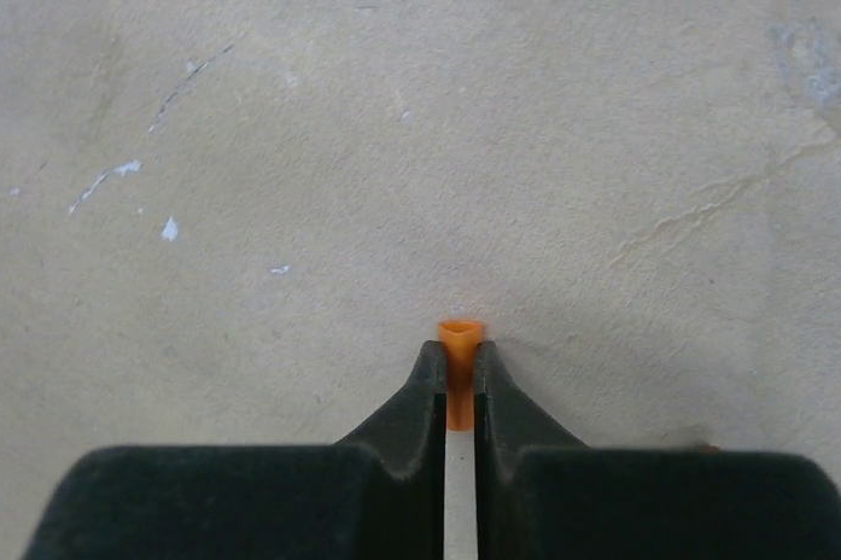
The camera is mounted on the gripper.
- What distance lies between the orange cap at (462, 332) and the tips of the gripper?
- About 0.6 cm.
